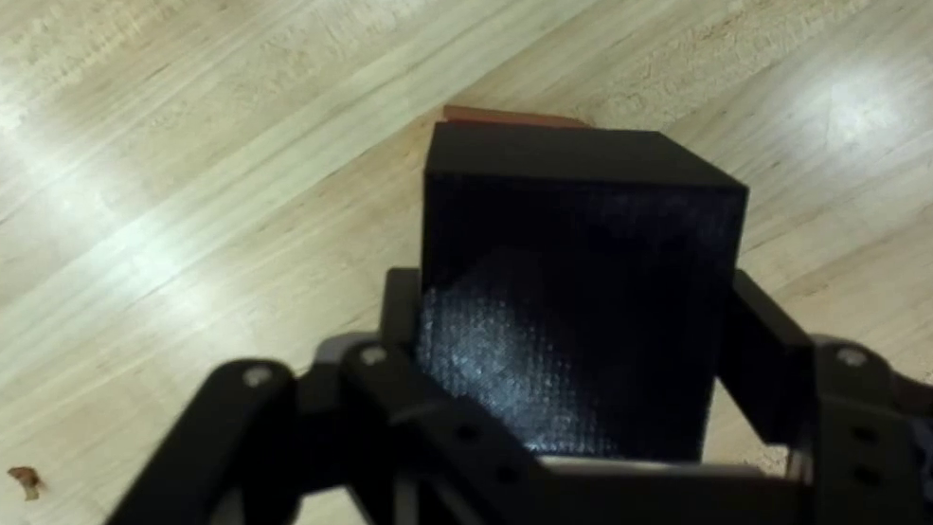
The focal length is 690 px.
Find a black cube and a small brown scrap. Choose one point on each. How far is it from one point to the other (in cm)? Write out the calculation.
Black cube: pixel (581, 295), depth ≈ 14.5 cm
Small brown scrap: pixel (26, 483), depth ≈ 30.6 cm
Gap in the image plane ≈ 23.3 cm
Depth gap = 30.6 − 14.5 = 16.1 cm
Straight-line distance = √(gap in the image plane² + depth gap²) = √(23.3² + 16.1²) = 28.3 cm
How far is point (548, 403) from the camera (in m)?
0.15
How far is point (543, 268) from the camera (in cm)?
14.3
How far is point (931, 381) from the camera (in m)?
0.28
